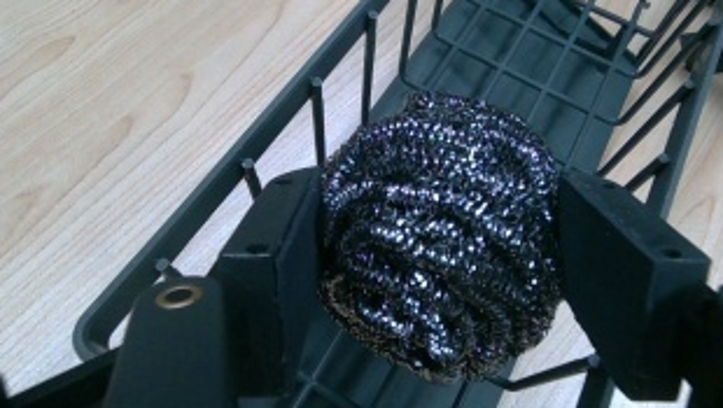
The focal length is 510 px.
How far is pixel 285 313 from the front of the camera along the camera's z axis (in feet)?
0.257

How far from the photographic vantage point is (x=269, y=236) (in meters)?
0.079

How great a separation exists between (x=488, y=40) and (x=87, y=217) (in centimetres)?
18.8

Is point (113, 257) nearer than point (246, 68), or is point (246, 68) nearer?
point (113, 257)

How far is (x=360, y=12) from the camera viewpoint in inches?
5.11

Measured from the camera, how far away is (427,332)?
86 millimetres

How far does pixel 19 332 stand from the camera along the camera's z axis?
0.191 metres

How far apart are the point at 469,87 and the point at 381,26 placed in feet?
0.222

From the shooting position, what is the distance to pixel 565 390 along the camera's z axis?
0.624 feet

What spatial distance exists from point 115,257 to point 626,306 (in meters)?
0.188

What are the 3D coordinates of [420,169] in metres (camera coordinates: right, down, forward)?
(0.011, -0.007, 0.093)

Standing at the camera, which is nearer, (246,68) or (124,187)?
(124,187)

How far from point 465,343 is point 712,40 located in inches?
4.67

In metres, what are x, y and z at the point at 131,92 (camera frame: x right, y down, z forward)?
(-0.106, -0.052, 0.235)

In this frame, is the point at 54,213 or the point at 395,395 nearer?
the point at 395,395

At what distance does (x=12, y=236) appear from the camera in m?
0.205

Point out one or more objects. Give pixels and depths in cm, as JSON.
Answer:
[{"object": "steel scourer", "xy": [444, 234], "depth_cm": 8.6}]

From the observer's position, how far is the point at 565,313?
20.1 centimetres
